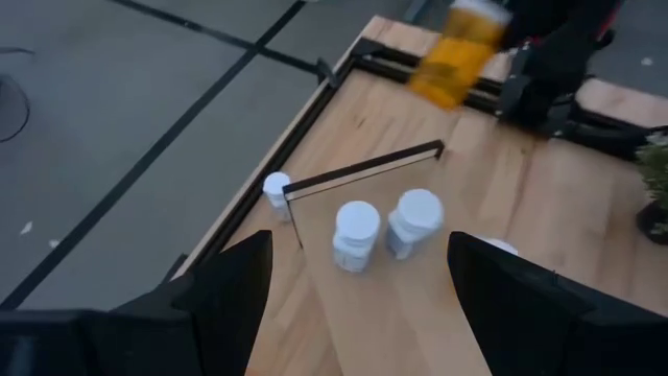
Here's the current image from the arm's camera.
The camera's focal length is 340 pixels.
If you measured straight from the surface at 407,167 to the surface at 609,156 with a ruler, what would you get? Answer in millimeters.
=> 435
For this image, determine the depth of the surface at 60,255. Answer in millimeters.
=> 1427
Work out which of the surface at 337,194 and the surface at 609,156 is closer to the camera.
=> surface at 337,194
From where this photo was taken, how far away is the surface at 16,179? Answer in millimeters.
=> 1626
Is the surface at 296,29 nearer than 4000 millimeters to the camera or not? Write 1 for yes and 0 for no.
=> 1
